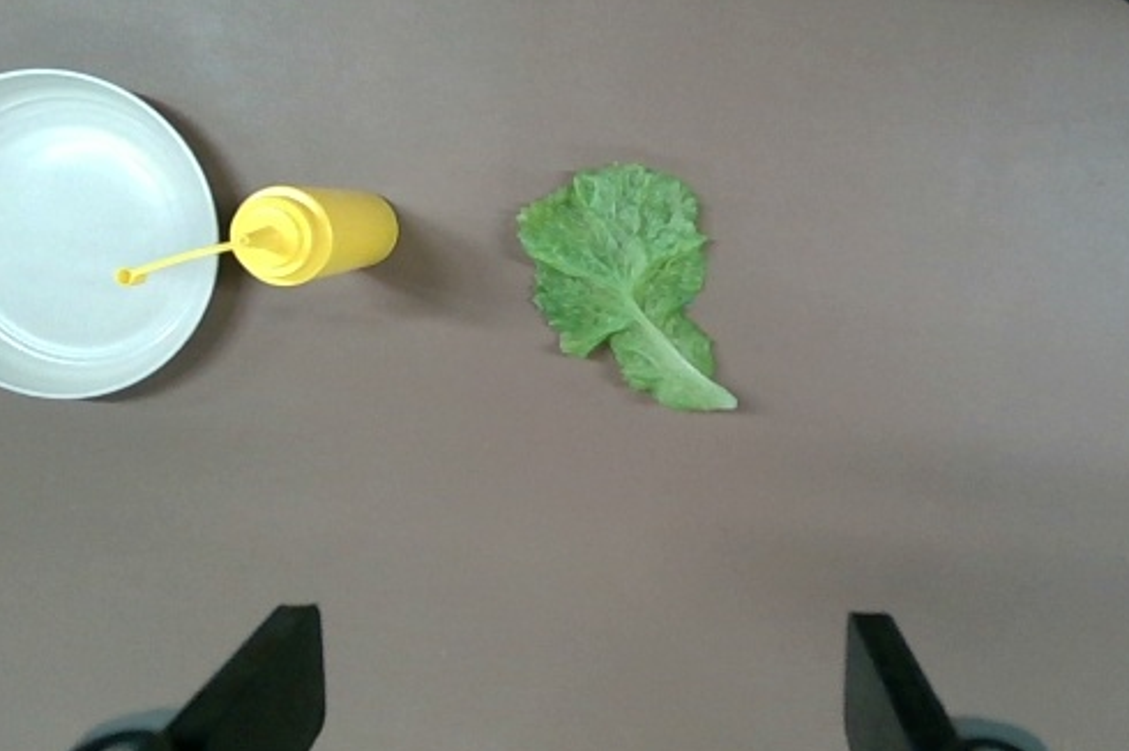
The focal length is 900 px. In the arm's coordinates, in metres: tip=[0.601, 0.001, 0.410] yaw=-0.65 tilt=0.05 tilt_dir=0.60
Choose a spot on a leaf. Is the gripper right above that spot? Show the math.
Leaf: at (616, 247)
Where the gripper would land: (618, 359)
Error right in the picture ≈ -0.001 m
Error up in the picture ≈ 0.069 m
Picture right, in the arm's axes = (cos(yaw), sin(yaw)) = (cos(-0.65), sin(-0.65)) = (0.796, -0.605)
Picture up, in the arm's axes = (-sin(yaw), cos(yaw)) = (0.605, 0.796)
Move = error right × picture right + error up × picture up = -0.001 × (0.796, -0.605) + 0.069 × (0.605, 0.796) = (0.041, 0.056) m
Goal = tip + move = (0.601, 0.001) + (0.041, 0.056) = (0.642, 0.057) m
Distance to move = √(0.041² + 0.056²) = 0.069 m
Lined up (within 0.02 m)? 0.069 ≥ 0.02, so no
